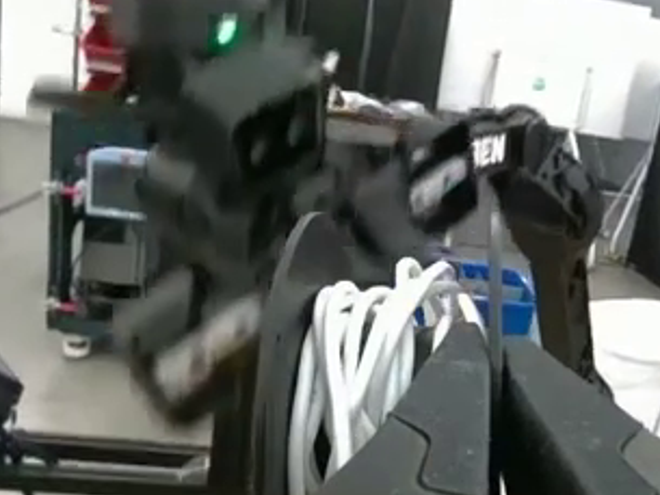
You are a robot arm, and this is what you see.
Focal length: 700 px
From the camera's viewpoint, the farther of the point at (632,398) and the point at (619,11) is the point at (619,11).
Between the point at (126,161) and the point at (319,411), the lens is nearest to the point at (319,411).
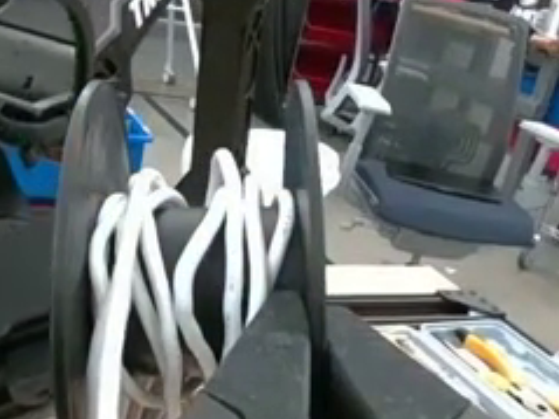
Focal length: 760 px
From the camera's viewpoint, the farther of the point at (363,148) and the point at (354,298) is the point at (363,148).
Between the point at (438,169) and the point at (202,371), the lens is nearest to the point at (202,371).
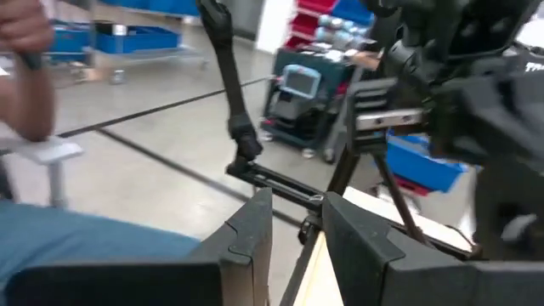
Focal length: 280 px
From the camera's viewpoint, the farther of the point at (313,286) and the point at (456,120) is the point at (313,286).
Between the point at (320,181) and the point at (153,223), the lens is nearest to the point at (153,223).
